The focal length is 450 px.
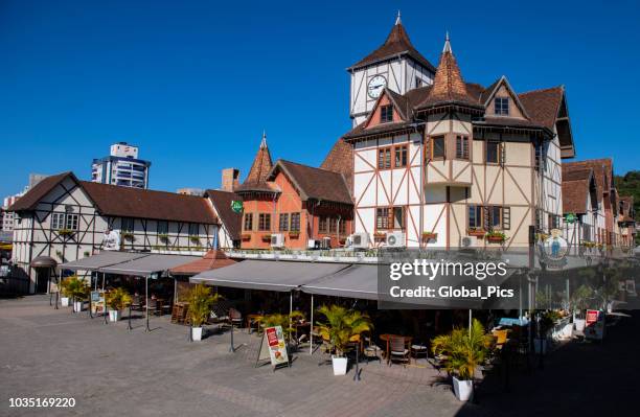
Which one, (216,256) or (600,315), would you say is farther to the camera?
(216,256)

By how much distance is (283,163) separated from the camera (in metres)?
27.1

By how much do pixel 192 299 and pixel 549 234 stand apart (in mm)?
16735

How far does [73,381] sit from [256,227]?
1706cm

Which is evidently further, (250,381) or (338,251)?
(338,251)

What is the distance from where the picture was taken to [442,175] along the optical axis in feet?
71.5

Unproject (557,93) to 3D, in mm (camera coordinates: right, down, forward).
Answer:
(13321, -6441, 25328)

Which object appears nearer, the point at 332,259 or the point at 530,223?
the point at 332,259

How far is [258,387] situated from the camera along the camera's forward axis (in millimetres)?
11375

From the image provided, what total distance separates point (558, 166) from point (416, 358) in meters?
18.5

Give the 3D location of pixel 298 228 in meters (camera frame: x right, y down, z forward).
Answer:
(-1.25, 1.16, 26.44)

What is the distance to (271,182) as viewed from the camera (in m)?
28.5

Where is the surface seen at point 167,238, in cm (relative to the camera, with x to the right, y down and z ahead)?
(-1311, 261, 3897)

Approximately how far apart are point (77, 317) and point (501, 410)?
66.6 ft

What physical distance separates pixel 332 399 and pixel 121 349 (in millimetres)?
8444

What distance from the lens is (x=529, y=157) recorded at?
22.8 meters

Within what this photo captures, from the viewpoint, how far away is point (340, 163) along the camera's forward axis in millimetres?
31766

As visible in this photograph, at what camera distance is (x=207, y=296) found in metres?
17.2

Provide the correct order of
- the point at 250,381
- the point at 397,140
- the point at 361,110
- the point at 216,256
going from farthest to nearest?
the point at 361,110
the point at 397,140
the point at 216,256
the point at 250,381

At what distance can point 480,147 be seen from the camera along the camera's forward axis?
74.4 ft

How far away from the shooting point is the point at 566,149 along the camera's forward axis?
2844cm

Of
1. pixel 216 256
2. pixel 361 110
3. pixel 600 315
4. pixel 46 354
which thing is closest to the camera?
pixel 46 354

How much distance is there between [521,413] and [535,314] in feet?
25.4
